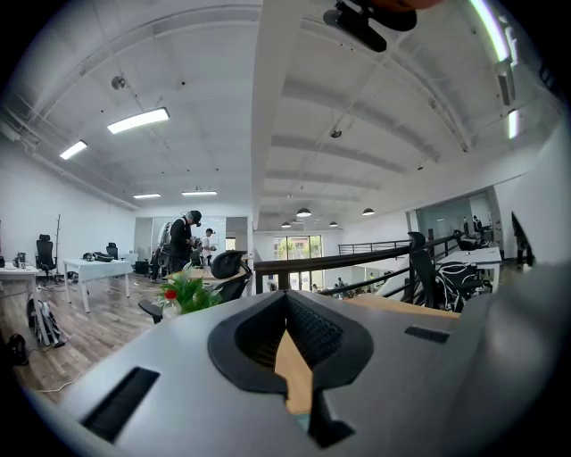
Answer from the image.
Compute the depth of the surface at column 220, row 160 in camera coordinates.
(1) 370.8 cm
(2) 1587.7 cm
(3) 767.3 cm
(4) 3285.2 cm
(1) 370.8 cm
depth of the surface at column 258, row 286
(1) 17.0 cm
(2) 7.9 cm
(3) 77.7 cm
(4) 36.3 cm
(3) 77.7 cm
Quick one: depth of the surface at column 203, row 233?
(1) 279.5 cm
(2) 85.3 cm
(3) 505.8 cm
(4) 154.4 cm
(3) 505.8 cm
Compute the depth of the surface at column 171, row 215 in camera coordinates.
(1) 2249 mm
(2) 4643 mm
(2) 4643 mm
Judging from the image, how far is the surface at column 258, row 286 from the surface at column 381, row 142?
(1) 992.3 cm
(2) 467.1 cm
(2) 467.1 cm
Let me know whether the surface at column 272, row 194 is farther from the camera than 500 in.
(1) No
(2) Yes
(1) No
